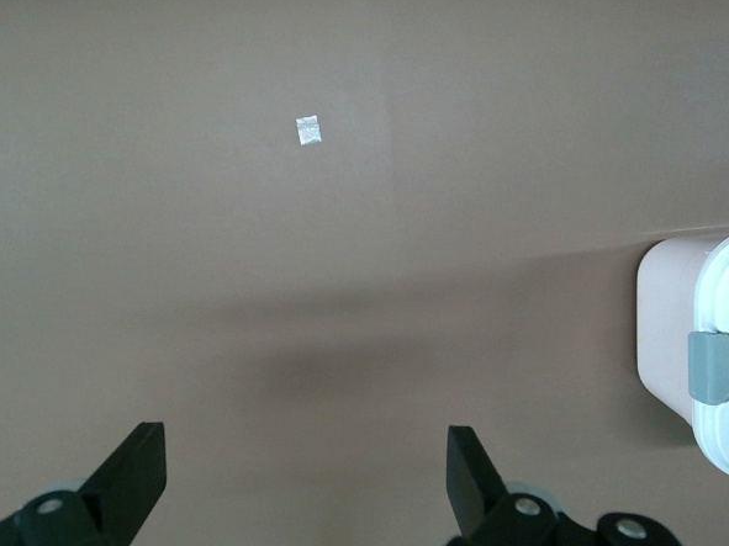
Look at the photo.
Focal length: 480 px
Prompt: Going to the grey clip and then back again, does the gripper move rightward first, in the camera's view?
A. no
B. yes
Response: B.

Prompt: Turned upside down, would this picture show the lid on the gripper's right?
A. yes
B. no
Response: B.

